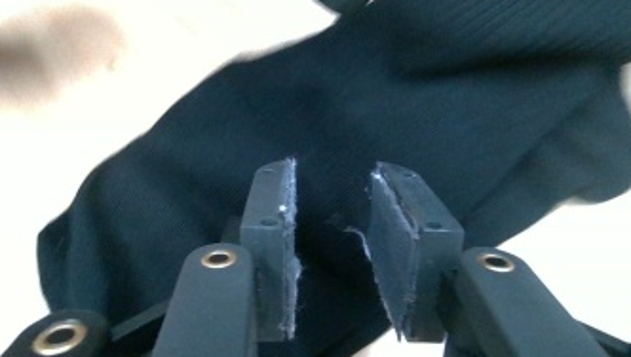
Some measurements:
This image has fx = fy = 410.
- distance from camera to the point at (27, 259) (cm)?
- About 12.1 cm.
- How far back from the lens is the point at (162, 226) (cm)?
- About 10.5 cm.
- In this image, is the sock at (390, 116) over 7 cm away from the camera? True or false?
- True.
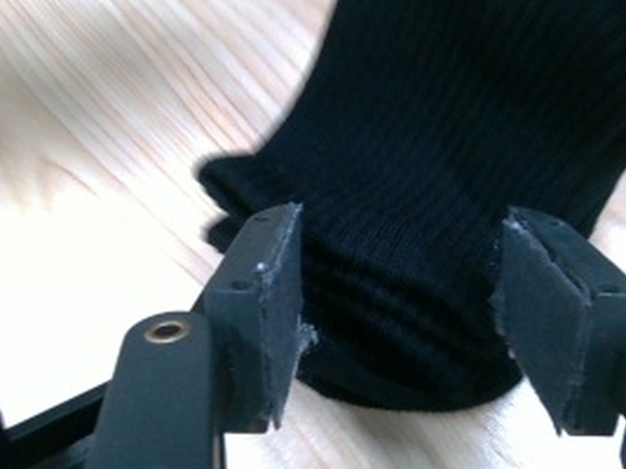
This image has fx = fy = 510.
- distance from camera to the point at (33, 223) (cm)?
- About 15.7 cm.
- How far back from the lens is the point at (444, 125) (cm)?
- About 12.0 cm.
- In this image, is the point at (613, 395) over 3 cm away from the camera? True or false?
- True.
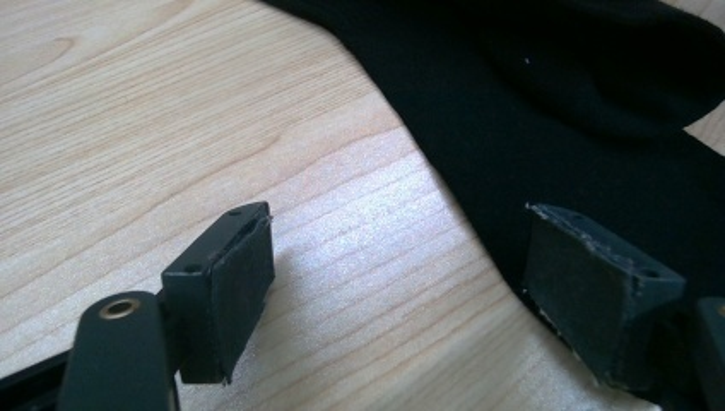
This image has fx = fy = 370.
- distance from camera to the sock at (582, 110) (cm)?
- About 11.9 cm.
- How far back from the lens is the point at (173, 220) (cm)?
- About 11.3 cm.
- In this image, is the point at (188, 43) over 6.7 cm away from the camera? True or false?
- True.
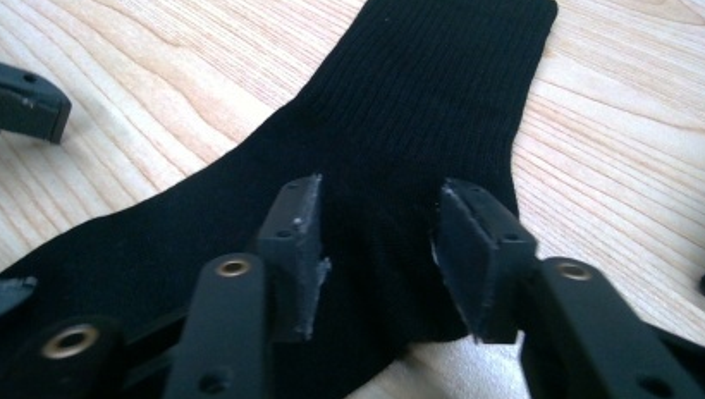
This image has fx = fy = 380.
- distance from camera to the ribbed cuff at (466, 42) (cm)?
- About 15.0 cm.
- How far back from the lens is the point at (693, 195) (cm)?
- About 12.2 cm.
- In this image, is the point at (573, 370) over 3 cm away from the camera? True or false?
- True.
